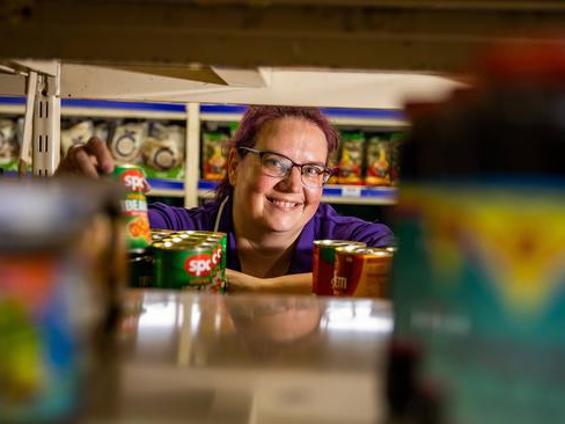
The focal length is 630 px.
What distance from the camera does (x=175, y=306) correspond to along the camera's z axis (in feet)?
3.41

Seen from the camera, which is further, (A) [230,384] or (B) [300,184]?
(B) [300,184]

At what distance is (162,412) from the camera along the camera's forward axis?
624mm

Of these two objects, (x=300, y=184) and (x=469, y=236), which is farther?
(x=300, y=184)

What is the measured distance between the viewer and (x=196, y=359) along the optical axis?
79 cm

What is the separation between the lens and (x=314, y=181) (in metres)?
2.52

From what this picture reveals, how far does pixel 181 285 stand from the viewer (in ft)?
3.71

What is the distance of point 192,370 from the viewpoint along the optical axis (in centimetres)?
75

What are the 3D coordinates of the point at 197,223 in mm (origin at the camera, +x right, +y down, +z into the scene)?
(-371, 48, 2727)

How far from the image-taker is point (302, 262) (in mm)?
2652

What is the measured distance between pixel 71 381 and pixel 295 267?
7.02ft

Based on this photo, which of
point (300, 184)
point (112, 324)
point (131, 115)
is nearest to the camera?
point (112, 324)

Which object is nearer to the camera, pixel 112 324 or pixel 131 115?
pixel 112 324

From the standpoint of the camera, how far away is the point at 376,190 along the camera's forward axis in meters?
3.46

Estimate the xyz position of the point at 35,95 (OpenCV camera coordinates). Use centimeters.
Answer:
(-56, -26, 140)

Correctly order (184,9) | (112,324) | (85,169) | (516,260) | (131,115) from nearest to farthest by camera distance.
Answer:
(516,260) < (184,9) < (112,324) < (85,169) < (131,115)

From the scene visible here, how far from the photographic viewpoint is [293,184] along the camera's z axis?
2.47 metres

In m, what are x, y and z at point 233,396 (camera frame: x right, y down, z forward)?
(-0.05, 0.20, 0.68)

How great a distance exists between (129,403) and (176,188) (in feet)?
9.62

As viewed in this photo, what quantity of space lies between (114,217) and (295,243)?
197 centimetres

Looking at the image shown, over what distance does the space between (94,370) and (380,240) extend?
1.92 m

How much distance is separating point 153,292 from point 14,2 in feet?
1.87

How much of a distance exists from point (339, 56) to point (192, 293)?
1.81ft
